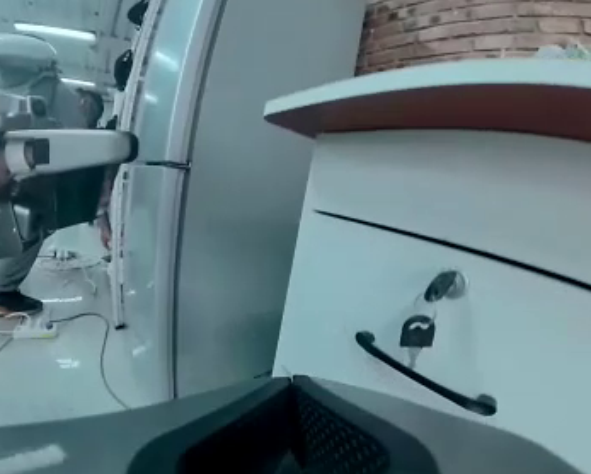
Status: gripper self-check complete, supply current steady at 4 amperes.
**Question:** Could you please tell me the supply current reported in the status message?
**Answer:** 4 amperes

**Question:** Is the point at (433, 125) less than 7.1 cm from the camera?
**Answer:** No

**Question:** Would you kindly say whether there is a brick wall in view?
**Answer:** Yes, a brick wall is visible at the top right.

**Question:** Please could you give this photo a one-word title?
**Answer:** Workspace

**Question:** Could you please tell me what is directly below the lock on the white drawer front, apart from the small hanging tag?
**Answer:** A black curved handle is below the lock.

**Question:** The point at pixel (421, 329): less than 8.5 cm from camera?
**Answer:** No

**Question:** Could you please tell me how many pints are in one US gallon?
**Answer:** 8 pints

